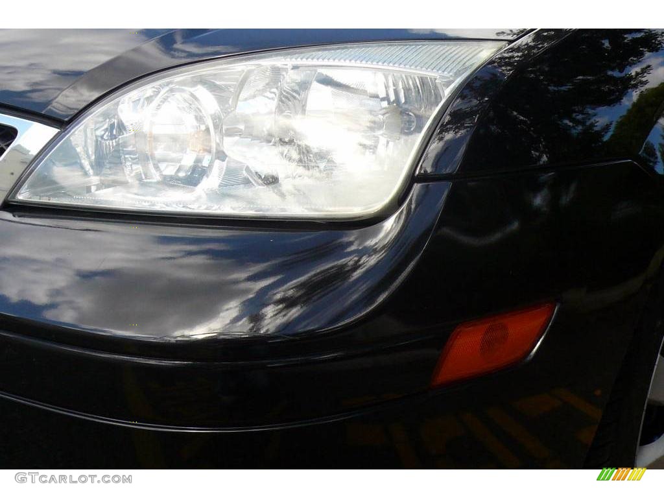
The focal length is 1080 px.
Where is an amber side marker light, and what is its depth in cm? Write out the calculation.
Position in the image: (491, 343)
Edge pixels: (431, 380), (554, 309)
Size in pixels = sqrt((554 - 431)^2 + (380 - 309)^2) = 142 px
Real size ≈ 13.4 cm
Depth = focal length * real size / size in pixels = 1080 * 13.4 / 142 = 101.9 cm
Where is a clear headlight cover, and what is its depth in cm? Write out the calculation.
Position in the image: (259, 134)
Edge pixels: (13, 197), (501, 45)
Size in pixels = sqrt((501 - 13)^2 + (197 - 45)^2) = 511 px
Real size ≈ 49.5 cm
Depth = focal length * real size / size in pixels = 1080 * 49.5 / 511 = 104.6 cm
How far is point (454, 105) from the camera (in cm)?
102.2
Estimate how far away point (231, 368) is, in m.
0.94
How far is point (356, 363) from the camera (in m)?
0.96
